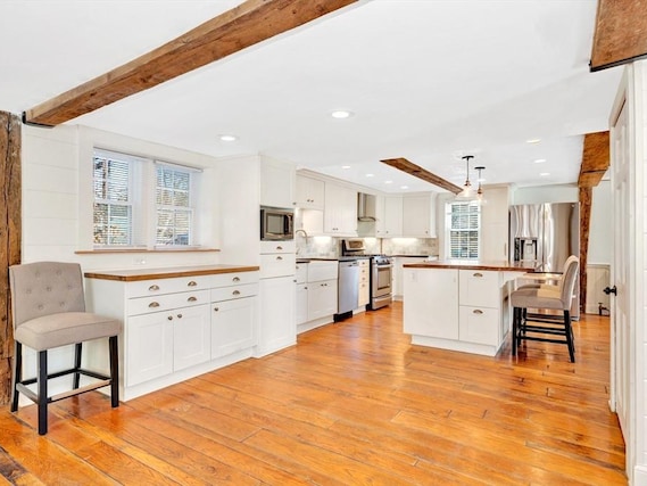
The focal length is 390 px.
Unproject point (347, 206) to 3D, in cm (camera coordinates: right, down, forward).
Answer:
(41, -63, 680)

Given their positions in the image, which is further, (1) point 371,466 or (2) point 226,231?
(2) point 226,231

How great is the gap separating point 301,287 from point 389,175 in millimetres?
2353

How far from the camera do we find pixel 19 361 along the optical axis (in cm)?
271

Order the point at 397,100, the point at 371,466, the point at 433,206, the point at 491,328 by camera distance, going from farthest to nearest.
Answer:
the point at 433,206, the point at 491,328, the point at 397,100, the point at 371,466

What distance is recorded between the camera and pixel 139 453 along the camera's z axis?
7.21 ft

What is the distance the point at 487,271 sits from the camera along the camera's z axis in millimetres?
4130

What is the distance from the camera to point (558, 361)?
3.94 meters

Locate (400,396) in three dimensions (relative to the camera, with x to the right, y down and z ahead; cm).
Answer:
(59, 118, 302)

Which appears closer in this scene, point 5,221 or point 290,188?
point 5,221

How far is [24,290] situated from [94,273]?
499mm

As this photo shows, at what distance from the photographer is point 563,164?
209 inches

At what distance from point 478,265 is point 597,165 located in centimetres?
220

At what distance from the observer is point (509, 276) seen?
4239 millimetres

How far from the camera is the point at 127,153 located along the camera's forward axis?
3.52 metres

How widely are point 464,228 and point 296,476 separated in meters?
6.87

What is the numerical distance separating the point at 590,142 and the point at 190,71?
399 centimetres

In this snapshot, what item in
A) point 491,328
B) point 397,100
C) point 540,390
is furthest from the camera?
point 491,328

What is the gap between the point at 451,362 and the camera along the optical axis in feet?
12.7

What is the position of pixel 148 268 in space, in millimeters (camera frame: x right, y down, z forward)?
(-1644, 234, 3635)

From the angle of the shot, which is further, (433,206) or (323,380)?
(433,206)

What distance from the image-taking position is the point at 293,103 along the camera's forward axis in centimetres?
267

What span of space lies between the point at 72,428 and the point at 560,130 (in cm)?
427
